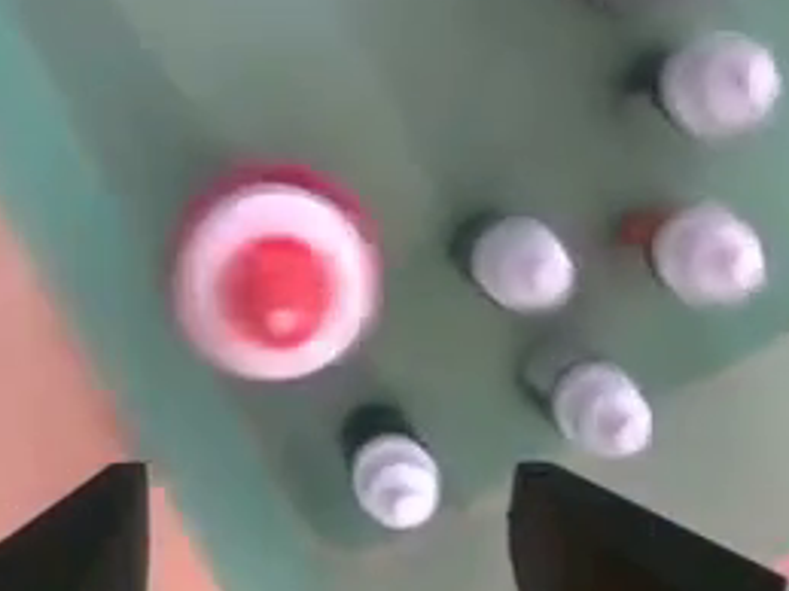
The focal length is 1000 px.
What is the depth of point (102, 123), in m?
0.229
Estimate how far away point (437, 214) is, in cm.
23.4
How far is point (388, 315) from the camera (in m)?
0.239
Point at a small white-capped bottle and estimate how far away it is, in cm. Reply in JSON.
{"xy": [516, 251], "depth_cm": 19.7}
